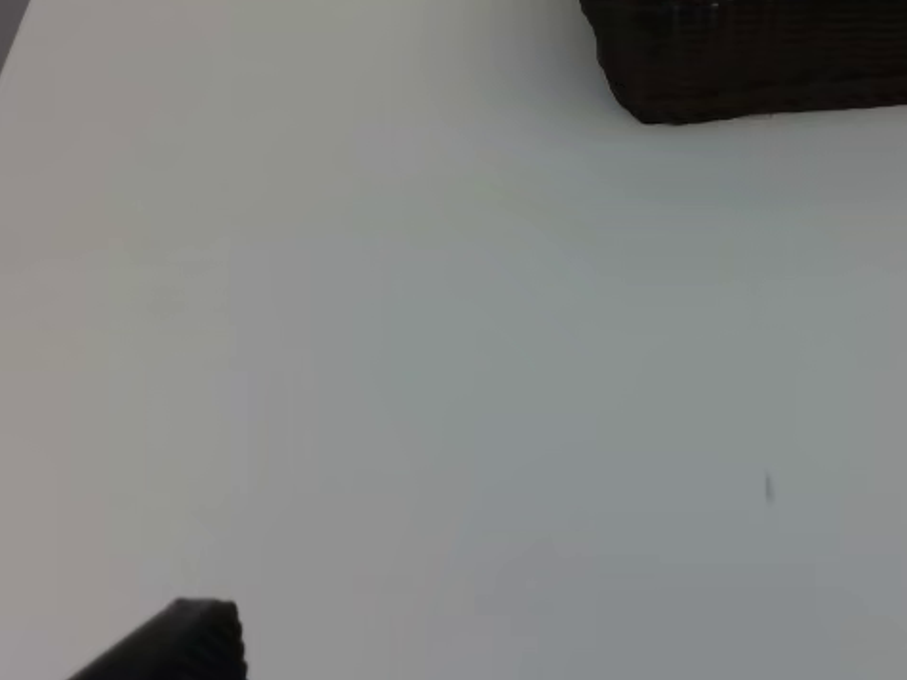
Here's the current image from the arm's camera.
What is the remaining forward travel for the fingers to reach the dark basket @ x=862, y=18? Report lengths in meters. 0.37 m
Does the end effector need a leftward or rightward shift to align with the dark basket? right
